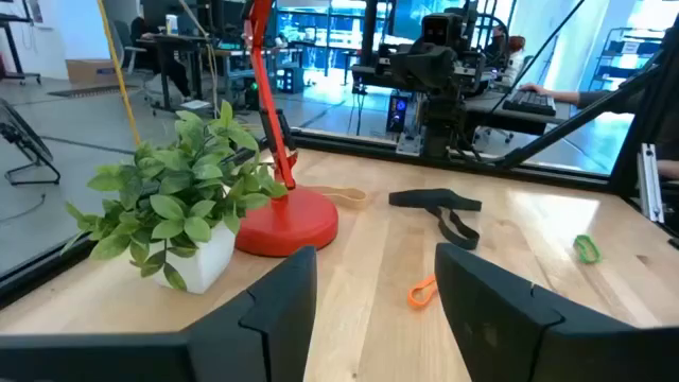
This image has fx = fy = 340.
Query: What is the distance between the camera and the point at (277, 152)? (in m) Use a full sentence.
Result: The picture puts the point at (277, 152) at a depth of 0.43 meters.
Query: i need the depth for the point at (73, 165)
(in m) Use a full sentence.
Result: Looking through the camera, the point at (73, 165) is about 2.80 meters away.
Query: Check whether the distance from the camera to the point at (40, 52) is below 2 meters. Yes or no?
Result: no
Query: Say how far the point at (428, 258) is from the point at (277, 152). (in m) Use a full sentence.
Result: The Euclidean distance from the point at (428, 258) to the point at (277, 152) measures 0.23 meters.
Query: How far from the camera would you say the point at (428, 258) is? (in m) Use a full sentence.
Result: From the lens, the point at (428, 258) is about 0.42 meters away.
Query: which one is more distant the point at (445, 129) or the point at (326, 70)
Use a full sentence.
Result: In terms of distance to the camera, between the point at (445, 129) and the point at (326, 70) the larger belongs to the point at (326, 70).
